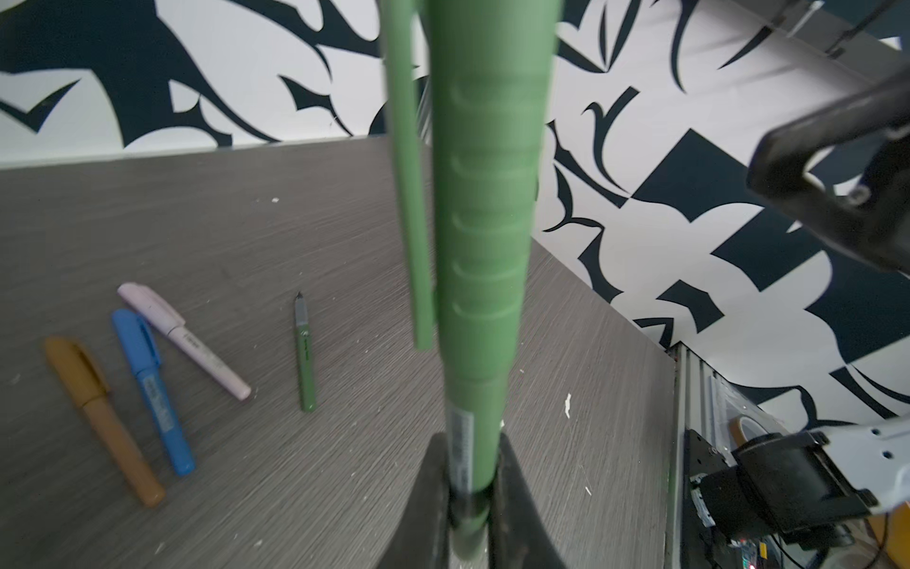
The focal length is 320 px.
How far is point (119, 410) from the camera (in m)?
0.228
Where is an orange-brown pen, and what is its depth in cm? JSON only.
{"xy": [86, 378], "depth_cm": 22.5}
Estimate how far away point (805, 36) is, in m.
0.421
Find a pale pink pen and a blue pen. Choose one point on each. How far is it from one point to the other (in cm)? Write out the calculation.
Pale pink pen: pixel (140, 297), depth ~ 27.1 cm
Blue pen: pixel (131, 326), depth ~ 25.5 cm
Offset across the image ~ 2.3 cm
Depth offset = 27.1 - 25.5 = 1.6 cm
Distance = sqrt(offset across the image**2 + depth offset**2) = sqrt(2.3**2 + 1.6**2) = 2.8 cm
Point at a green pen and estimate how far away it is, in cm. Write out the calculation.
Pixel: (301, 325)
Edges: (300, 293), (308, 411)
Size in the image = sqrt((308 - 300)**2 + (411 - 293)**2) = 118 px
Real size ~ 12.2 cm
Depth = focal length * real size / size in the image = 320 * 12.2 / 118 = 33.1 cm
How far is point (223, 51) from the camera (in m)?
0.407
